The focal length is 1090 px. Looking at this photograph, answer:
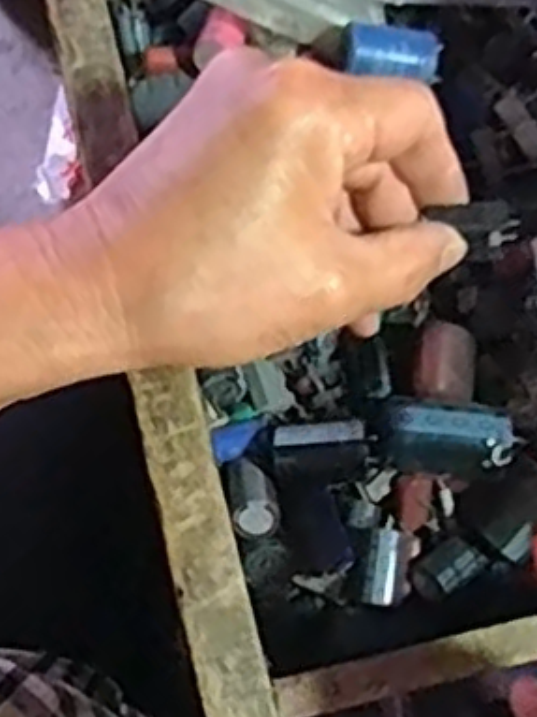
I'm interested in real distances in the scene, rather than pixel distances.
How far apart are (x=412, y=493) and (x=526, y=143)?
5.39 inches

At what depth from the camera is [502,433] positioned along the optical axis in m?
0.366

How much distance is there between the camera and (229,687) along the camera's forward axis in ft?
0.990

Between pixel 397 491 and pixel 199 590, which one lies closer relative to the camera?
pixel 199 590

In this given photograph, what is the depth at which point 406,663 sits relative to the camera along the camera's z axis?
0.313 metres

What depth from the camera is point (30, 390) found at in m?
0.298

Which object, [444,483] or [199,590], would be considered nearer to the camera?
[199,590]

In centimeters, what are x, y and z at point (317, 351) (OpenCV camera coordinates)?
(1.7, -0.3, 39.0)

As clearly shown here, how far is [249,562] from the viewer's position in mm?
360

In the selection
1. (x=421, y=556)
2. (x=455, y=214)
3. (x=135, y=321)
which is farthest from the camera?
(x=421, y=556)

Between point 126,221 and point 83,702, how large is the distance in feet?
0.913

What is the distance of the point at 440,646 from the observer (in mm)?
315

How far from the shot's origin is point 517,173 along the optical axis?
1.341 ft

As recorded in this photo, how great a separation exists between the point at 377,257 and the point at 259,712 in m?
0.130

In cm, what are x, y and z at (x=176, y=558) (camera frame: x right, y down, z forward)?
(-2.6, 5.8, 31.2)

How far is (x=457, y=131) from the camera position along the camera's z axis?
0.408 metres

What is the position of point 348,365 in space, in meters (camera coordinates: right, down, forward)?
(0.029, 0.003, 0.389)

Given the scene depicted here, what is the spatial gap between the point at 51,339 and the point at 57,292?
1.2 cm

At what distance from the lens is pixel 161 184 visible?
11.30 inches

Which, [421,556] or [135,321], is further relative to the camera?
[421,556]

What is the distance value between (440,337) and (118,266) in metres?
0.136

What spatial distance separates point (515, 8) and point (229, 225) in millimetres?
176

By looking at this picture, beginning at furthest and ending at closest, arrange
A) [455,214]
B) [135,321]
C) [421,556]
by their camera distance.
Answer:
[421,556]
[455,214]
[135,321]
